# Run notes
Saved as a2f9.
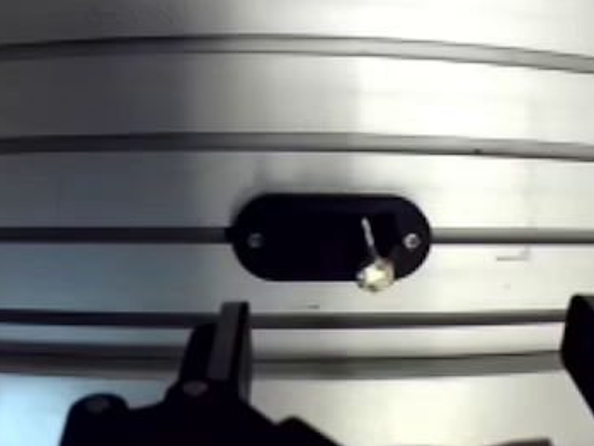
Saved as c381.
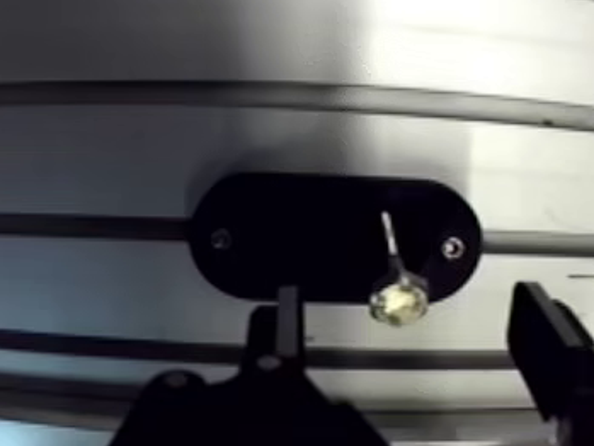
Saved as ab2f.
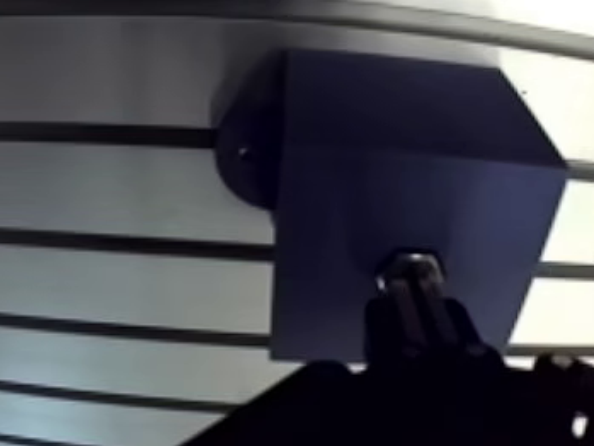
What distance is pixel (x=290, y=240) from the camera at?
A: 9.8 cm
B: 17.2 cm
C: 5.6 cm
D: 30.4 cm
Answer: B: 17.2 cm
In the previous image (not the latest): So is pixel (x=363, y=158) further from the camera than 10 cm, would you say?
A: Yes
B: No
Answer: A: Yes
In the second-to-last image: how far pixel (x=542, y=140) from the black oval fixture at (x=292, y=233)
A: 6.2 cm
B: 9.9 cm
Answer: B: 9.9 cm
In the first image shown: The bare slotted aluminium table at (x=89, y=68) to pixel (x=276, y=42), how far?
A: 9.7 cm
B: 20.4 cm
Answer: A: 9.7 cm
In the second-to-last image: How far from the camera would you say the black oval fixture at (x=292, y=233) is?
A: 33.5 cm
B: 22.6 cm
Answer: B: 22.6 cm
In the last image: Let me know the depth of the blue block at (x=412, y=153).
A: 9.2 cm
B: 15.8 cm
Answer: B: 15.8 cm
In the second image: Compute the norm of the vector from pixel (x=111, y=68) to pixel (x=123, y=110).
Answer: 1.5 cm
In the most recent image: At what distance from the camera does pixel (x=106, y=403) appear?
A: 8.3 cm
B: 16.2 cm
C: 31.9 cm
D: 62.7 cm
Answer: C: 31.9 cm
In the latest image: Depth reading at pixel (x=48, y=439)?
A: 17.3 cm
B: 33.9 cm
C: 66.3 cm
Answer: B: 33.9 cm
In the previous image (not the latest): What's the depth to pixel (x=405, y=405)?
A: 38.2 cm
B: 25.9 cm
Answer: B: 25.9 cm
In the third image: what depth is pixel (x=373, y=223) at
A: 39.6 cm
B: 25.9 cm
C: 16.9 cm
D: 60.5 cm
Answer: C: 16.9 cm
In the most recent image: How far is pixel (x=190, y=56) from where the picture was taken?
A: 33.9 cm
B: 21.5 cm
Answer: B: 21.5 cm
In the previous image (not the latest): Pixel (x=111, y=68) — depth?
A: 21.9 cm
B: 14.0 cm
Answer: A: 21.9 cm
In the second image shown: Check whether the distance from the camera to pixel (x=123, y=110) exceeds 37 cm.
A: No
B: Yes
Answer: A: No
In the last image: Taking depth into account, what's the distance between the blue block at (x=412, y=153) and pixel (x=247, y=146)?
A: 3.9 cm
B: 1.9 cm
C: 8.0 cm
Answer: C: 8.0 cm
